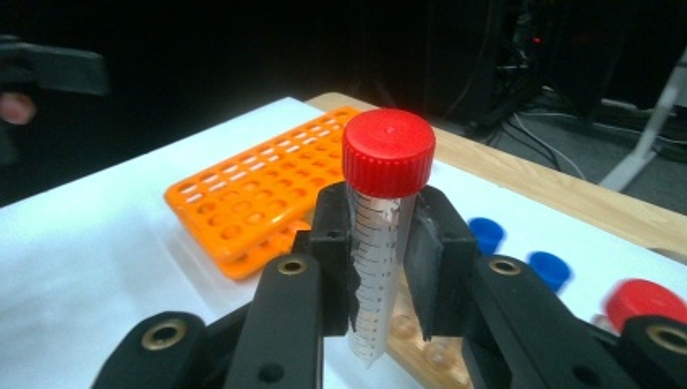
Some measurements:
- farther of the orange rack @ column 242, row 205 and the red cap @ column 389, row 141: orange rack
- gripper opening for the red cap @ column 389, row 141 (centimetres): 1.6
